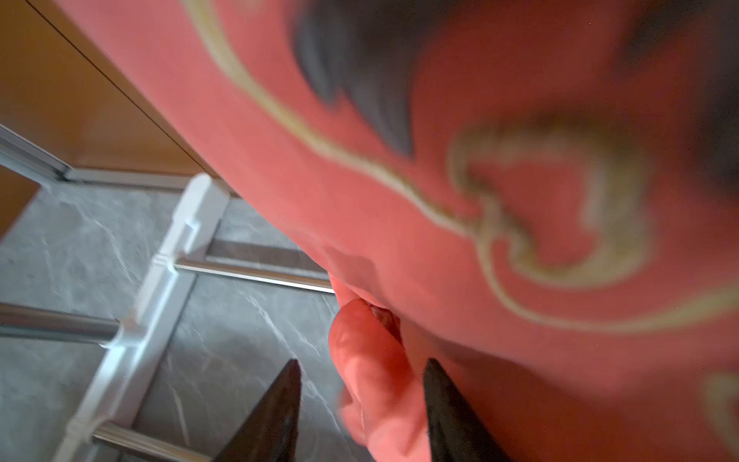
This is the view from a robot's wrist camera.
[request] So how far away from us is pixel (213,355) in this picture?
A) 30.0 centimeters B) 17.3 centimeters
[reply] A)
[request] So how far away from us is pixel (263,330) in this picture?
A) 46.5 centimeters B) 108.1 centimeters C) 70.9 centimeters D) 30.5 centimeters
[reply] D)
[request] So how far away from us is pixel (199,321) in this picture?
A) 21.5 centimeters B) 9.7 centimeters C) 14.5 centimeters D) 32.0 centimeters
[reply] D)
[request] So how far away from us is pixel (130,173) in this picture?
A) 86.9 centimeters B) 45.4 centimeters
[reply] B)
